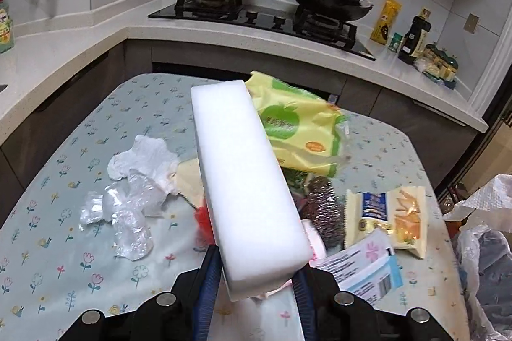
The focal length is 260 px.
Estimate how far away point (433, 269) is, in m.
0.30
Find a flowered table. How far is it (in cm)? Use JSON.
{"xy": [55, 246], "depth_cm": 23.9}
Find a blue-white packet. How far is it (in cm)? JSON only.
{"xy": [366, 266], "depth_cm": 24.7}
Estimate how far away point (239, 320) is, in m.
0.23
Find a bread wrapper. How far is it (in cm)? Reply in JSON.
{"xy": [391, 221], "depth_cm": 30.0}
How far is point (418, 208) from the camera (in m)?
0.31
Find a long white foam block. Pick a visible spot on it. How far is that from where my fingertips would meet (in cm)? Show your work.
Where the fingertips would meet: at (253, 250), depth: about 13.1 cm
Long white foam block: at (245, 178), depth: about 9.8 cm
Forward = object depth - fingertip depth = 9.8 - 13.1 = -3.3 cm
Right of the fingertips: about -0.3 cm
Down from the fingertips: about -3.6 cm
Total distance = sqrt(forward^2 + right^2 + down^2) = sqrt((-3.3)^2 + (-0.3)^2 + (-3.6)^2) = 4.9 cm
